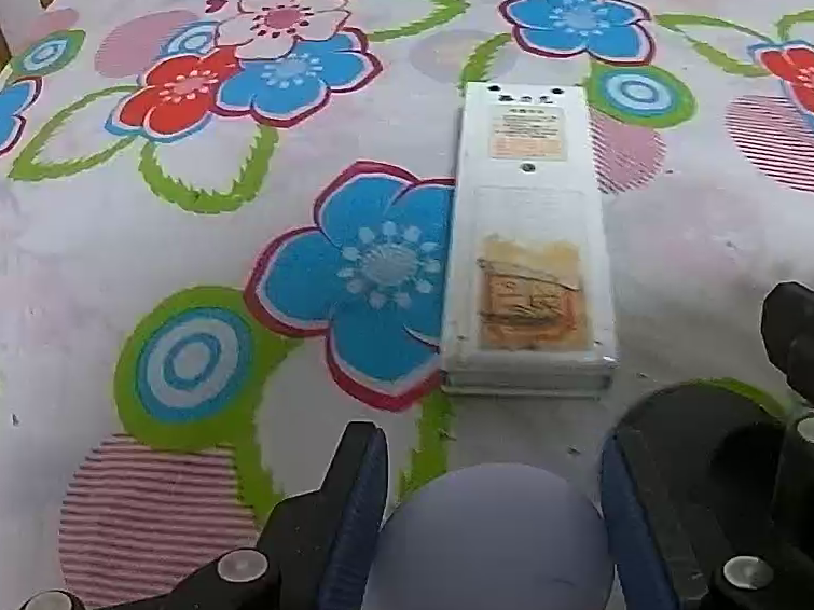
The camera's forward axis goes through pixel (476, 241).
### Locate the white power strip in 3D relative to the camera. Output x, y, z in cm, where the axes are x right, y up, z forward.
(1.0, -0.1, 17.6)

